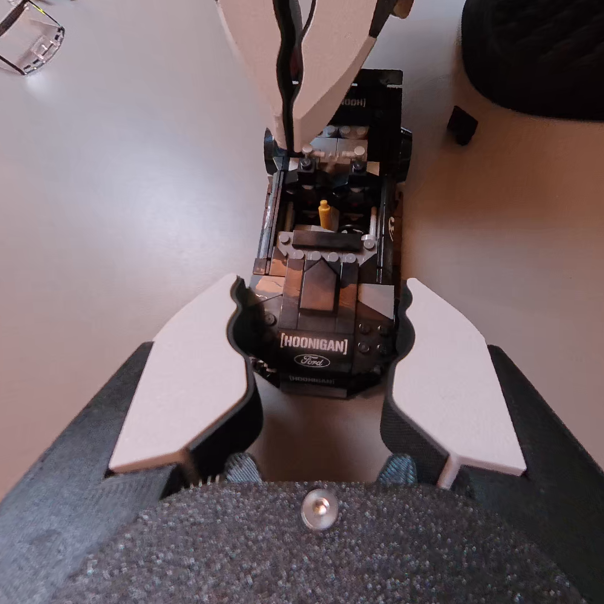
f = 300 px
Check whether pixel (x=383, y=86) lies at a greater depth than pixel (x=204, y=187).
no
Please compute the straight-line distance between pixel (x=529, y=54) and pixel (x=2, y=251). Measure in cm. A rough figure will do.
My estimate is 33cm.
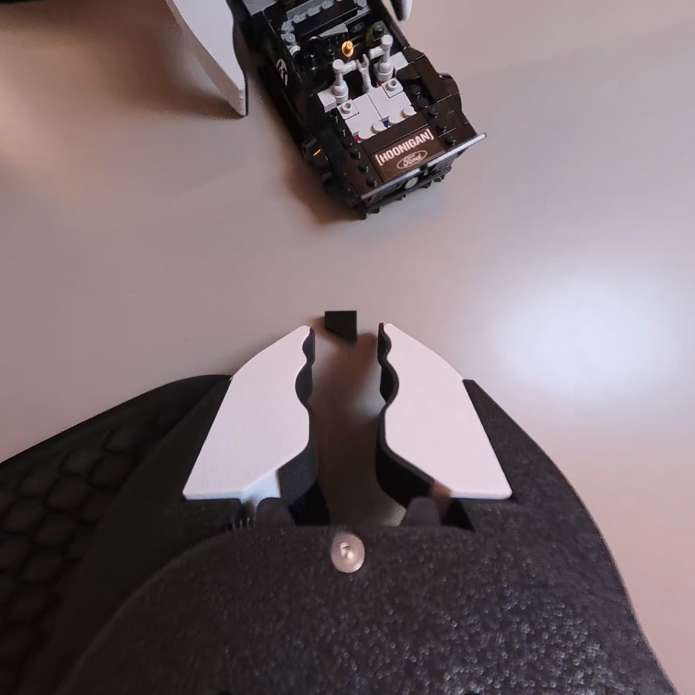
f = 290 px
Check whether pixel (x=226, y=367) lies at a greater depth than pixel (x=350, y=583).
yes
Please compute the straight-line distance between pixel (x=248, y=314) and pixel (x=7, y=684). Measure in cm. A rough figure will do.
My estimate is 19cm.
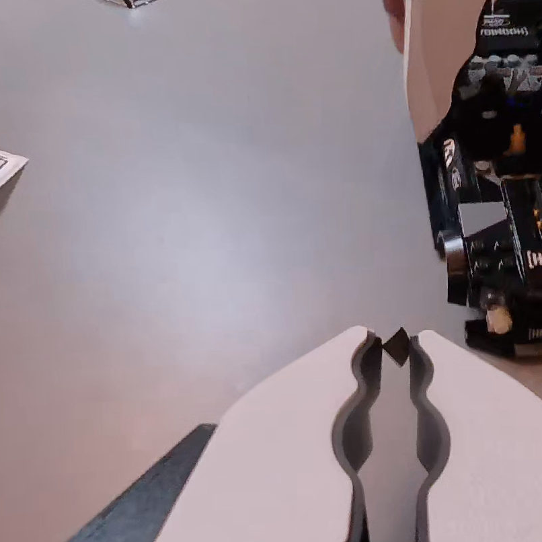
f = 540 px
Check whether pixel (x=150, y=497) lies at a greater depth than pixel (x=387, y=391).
no
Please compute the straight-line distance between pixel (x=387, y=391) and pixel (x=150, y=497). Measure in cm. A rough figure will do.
My estimate is 11cm.
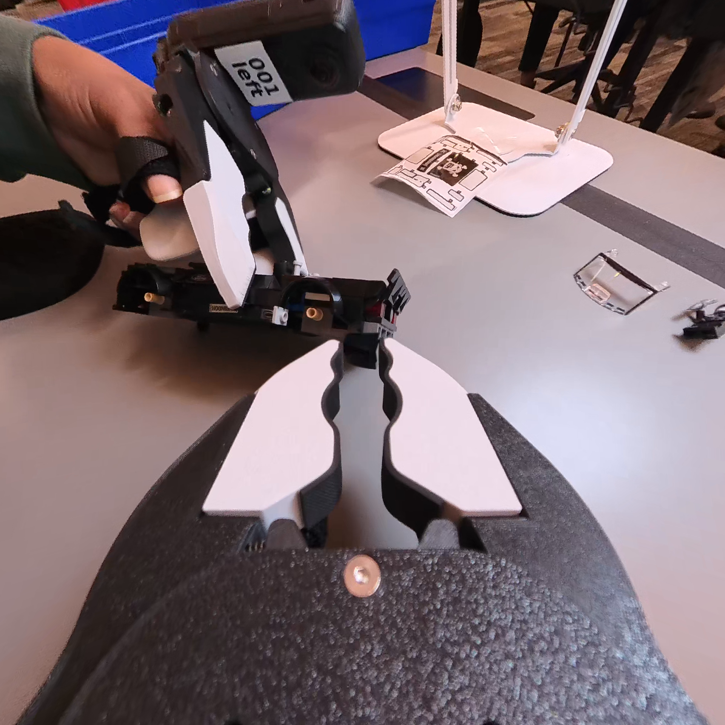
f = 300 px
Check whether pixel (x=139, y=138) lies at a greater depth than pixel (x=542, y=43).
no
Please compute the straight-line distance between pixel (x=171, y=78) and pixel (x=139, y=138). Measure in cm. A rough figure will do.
My estimate is 3cm.
